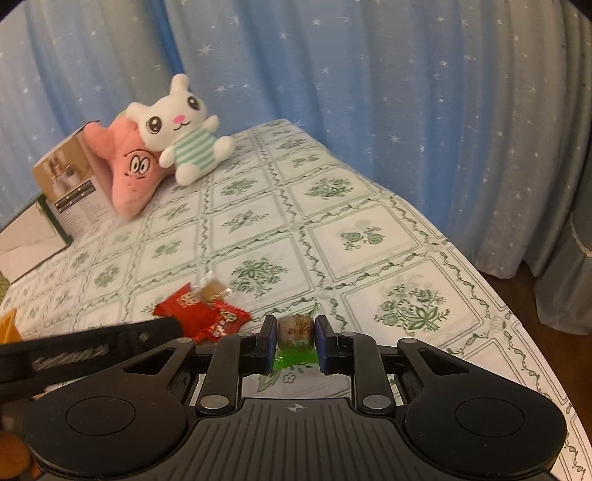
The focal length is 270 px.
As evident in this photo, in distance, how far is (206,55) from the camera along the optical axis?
18.14 inches

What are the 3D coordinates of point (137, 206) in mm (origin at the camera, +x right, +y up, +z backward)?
(-255, 81, -392)

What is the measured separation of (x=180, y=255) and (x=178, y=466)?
286mm

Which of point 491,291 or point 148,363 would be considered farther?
point 491,291

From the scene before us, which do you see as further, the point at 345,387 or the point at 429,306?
the point at 429,306

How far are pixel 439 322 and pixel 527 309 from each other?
1086mm

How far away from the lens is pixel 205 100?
0.53 meters

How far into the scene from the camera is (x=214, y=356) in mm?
80

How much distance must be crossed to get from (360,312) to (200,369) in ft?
0.45

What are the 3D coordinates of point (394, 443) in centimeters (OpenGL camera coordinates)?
(2.0, -3.7, -4.3)

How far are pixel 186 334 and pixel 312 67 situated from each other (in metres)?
0.63

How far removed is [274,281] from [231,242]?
0.260 feet

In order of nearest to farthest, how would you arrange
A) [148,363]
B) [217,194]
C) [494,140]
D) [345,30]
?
[148,363], [217,194], [345,30], [494,140]

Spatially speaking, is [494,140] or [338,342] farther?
[494,140]

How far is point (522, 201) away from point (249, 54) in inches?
36.88

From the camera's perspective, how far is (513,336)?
0.471 feet

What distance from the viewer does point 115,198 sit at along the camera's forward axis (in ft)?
1.28

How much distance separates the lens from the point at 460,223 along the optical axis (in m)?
0.91

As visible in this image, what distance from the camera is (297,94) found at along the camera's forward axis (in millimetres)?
597

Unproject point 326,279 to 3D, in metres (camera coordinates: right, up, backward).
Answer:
(0.026, -0.019, -0.228)

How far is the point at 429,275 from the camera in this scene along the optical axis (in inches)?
7.98

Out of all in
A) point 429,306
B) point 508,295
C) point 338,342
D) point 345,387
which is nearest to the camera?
point 338,342

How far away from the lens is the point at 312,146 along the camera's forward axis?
0.41 meters
